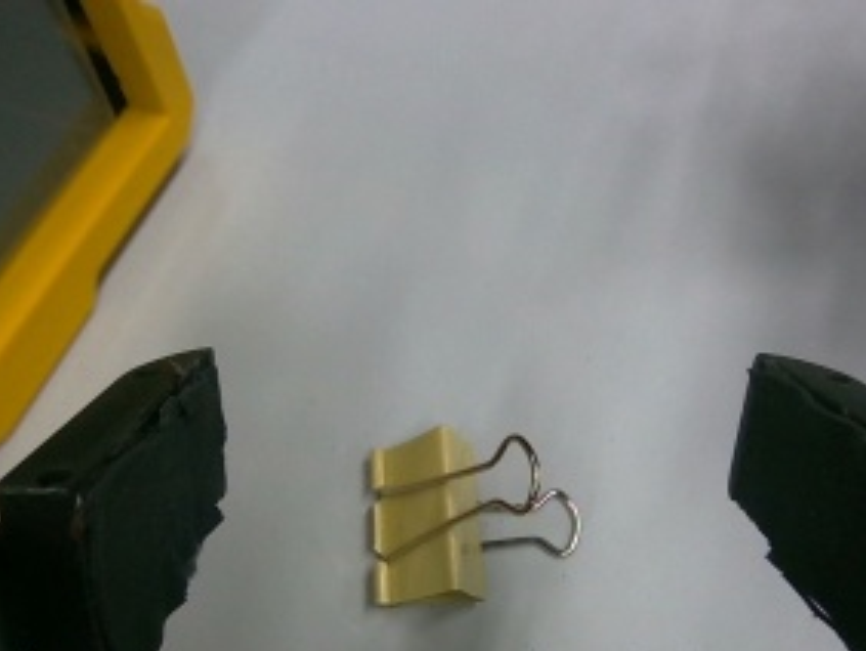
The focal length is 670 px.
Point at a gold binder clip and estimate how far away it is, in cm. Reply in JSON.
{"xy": [428, 545], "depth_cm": 16.3}
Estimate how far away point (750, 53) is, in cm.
26.2
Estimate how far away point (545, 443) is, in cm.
19.2
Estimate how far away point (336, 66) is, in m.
0.260
